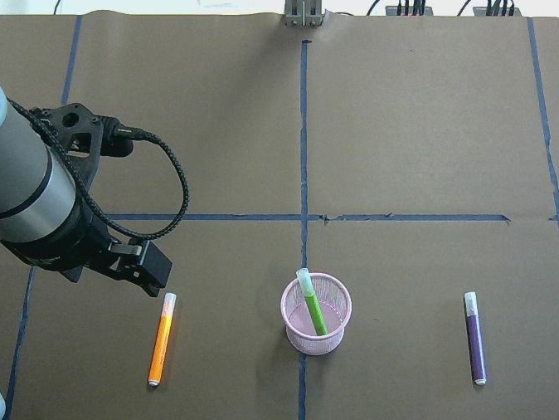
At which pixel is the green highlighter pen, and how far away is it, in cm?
(303, 277), 75.2 cm
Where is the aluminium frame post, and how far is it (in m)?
(303, 7), 0.992 m
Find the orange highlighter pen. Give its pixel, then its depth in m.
(168, 305), 0.841 m
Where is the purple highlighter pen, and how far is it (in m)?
(476, 344), 0.818 m
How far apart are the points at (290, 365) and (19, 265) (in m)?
0.431
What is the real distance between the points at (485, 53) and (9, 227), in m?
0.869
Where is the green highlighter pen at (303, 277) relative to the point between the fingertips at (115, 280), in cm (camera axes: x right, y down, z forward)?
20.0, -0.6, 12.7
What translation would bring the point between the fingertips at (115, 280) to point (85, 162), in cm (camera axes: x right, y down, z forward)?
2.6, -9.6, -14.7
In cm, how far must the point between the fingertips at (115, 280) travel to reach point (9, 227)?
20.1
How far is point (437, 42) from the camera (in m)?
1.021
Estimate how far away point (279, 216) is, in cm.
89.8
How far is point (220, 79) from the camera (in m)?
0.989
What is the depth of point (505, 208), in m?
0.905
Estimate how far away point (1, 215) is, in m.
0.410
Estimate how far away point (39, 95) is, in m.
0.974
